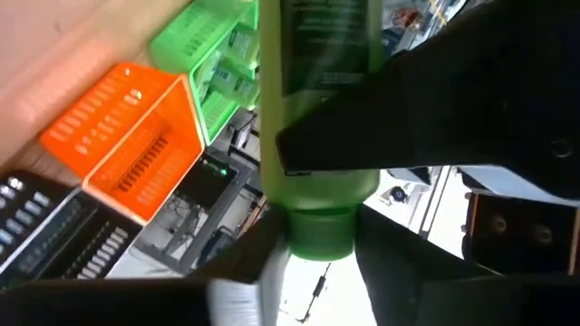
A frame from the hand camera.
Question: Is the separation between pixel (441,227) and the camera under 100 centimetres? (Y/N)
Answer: N

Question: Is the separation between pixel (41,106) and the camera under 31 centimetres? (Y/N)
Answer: Y

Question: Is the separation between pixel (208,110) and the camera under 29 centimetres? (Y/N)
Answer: N

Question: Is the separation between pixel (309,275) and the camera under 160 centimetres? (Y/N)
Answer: N

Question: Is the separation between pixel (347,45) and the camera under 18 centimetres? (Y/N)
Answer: Y

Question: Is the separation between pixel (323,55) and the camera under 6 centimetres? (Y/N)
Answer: N

